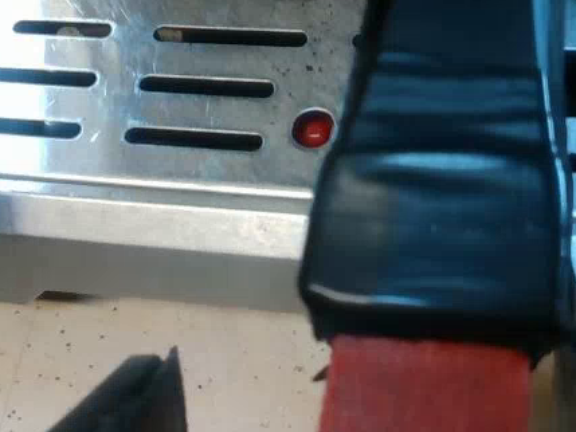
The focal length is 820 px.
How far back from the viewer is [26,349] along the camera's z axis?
0.26 m

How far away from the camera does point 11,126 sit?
0.23 meters

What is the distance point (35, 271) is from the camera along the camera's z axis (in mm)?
237

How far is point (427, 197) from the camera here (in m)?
0.08

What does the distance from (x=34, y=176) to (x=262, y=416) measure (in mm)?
92

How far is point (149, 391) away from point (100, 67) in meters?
0.14

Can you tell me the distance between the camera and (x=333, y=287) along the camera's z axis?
0.265 ft

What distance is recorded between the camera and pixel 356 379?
7.9cm

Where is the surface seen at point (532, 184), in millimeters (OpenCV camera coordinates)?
(25, -3, 82)

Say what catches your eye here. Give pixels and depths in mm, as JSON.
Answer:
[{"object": "handle", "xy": [449, 149], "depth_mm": 85}, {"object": "drip tray", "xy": [106, 42], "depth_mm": 236}, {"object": "small red float button", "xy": [312, 129], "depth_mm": 210}]

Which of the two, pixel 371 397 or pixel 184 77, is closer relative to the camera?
pixel 371 397

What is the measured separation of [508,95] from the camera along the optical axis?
8.7 centimetres

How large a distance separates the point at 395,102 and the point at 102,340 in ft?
0.63

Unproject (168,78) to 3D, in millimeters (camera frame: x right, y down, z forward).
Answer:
(-32, -37, 226)

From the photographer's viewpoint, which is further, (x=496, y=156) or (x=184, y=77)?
(x=184, y=77)

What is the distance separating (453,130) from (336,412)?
3.2cm

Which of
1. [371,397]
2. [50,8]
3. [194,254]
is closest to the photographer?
[371,397]

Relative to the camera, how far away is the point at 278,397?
24.0 centimetres
